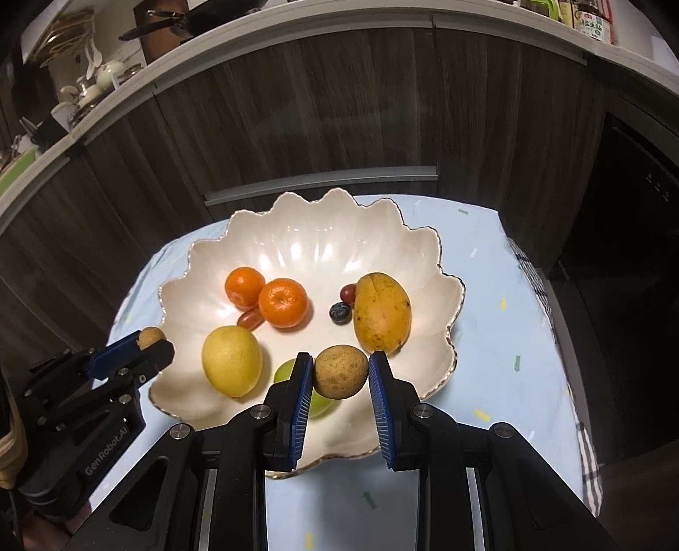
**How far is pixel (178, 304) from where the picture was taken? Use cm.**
24.8 cm

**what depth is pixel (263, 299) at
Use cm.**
24.3 cm

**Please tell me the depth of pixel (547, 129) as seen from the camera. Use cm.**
38.8 cm

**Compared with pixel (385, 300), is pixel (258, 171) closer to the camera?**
No

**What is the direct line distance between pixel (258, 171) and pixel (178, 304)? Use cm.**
42.0 cm

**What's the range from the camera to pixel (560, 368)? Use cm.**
17.3 cm

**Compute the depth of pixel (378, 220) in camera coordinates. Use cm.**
27.0 cm

